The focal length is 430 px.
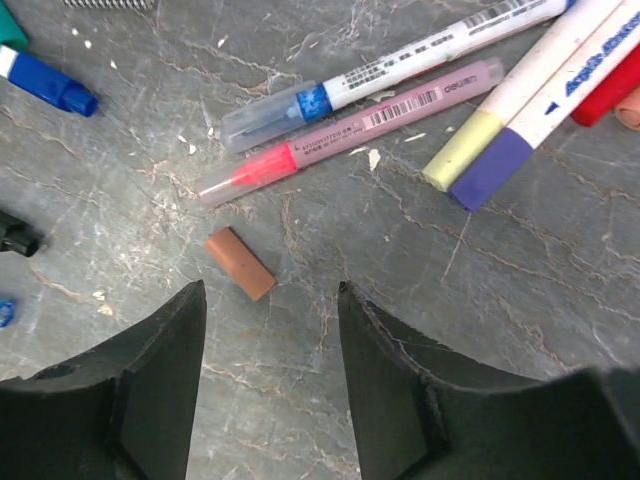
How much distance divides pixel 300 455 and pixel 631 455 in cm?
17.1

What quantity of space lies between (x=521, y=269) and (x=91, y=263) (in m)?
0.175

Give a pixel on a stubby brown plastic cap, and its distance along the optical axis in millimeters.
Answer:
[240,262], 169 millimeters

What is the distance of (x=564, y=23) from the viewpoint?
0.158 meters

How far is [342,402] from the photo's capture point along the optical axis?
181mm

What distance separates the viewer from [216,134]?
0.170m

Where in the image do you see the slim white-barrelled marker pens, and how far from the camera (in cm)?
(403, 62), 15.6 cm

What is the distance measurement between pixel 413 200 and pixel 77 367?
13.3 centimetres

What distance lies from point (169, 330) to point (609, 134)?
17.0cm

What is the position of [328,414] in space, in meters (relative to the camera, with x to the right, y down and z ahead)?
(0.003, 0.073, 0.181)

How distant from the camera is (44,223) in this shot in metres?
0.174

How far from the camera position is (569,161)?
17.1 cm

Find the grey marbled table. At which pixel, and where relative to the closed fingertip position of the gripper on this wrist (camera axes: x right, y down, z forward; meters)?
[506, 301], offset (0.089, 0.007, 0.028)

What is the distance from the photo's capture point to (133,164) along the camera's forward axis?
172 mm

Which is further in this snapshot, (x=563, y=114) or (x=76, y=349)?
(x=76, y=349)

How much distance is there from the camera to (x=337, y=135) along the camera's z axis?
6.30 inches

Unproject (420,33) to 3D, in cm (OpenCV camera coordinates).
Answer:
(3.7, -7.8, 16.7)

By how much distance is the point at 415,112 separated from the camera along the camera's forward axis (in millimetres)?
160

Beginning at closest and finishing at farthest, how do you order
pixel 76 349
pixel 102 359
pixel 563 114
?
pixel 102 359, pixel 563 114, pixel 76 349

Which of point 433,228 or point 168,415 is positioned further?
point 433,228
